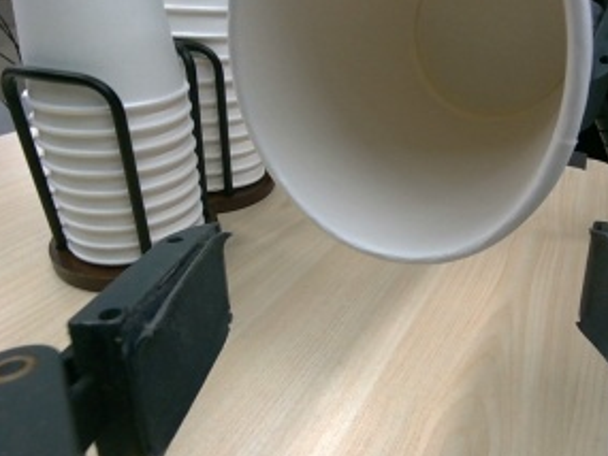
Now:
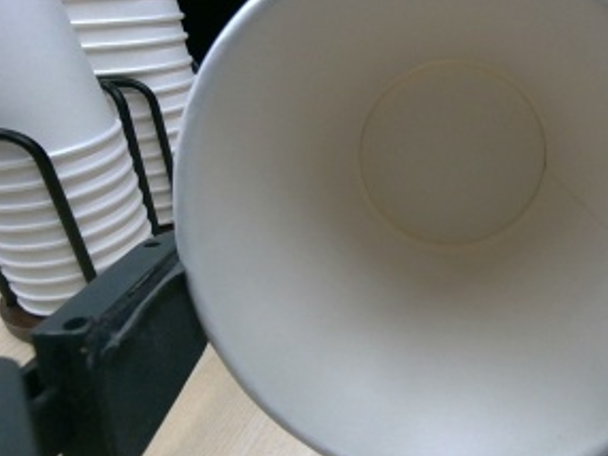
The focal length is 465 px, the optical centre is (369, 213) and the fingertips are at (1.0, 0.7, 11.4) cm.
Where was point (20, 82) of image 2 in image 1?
[106, 31]
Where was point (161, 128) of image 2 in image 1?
[221, 96]
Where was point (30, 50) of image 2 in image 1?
[120, 1]
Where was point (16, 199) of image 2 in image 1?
[85, 145]
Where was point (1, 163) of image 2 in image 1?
[77, 107]
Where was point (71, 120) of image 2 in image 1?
[146, 75]
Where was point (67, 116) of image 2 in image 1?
[143, 70]
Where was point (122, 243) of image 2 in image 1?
[176, 202]
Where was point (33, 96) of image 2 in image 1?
[114, 47]
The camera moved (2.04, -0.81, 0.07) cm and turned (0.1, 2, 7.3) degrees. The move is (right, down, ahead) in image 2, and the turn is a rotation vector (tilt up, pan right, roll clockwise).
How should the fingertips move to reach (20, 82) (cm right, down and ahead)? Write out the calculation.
Same point in image 1: (106, 31)
Lens distortion: small
Without the rotation = (106, 31) rotated by (-0.1, -2, -7.3) degrees = (63, 65)
Parallax in x = 63 − 20 = 43 px
Pixels from centre = 63 − 369 = -306 px
Depth = (focal length × move right − pixels from centre × move ahead) / parallax = (465 × 2.04 − (-306) × 0.07) / 43 = (948.6 − (-21.42)) / 43 = 970.02 / 43 = 22.6 cm
Right of the camera ≈ -17.2 cm
Down from the camera ≈ -6.5 cm
From the fingertips = (right, down, depth) − fingertips = (-17.2, -6.5, 22.6) − (1.0, 0.7, 11.4) = (-18.2, -7.2, 11.2) cm
Between the fingers? no
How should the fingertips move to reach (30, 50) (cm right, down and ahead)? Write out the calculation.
Same point in image 1: (120, 1)
Lens distortion: small
Without the rotation = (120, 1) rotated by (-0.1, -2, -7.3) degrees = (73, 33)
Parallax in x = 73 − 30 = 43 px
Pixels from centre = 73 − 369 = -296 px
Depth = (focal length × move right − pixels from centre × move ahead) / parallax = (465 × 2.04 − (-296) × 0.07) / 43 = (948.6 − (-20.72)) / 43 = 969.32 / 43 = 22.5 cm
Right of the camera ≈ -16.6 cm
Down from the camera ≈ -8.1 cm
From the fingertips = (right, down, depth) − fingertips = (-16.6, -8.1, 22.5) − (1.0, 0.7, 11.4) = (-17.6, -8.8, 11.1) cm
Between the fingers? no
